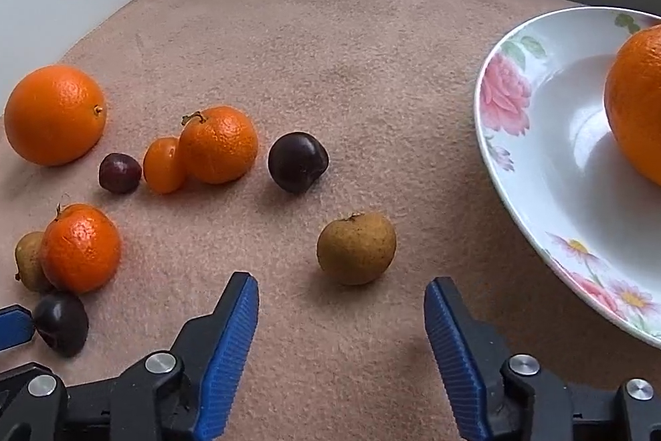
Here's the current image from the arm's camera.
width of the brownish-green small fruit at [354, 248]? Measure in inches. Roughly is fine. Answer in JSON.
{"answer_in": 1}
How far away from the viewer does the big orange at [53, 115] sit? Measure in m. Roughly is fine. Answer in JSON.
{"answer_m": 0.20}
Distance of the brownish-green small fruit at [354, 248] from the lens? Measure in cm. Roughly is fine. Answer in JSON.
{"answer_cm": 13}
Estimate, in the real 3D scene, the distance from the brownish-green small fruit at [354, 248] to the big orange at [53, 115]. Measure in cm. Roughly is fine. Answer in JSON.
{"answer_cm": 20}
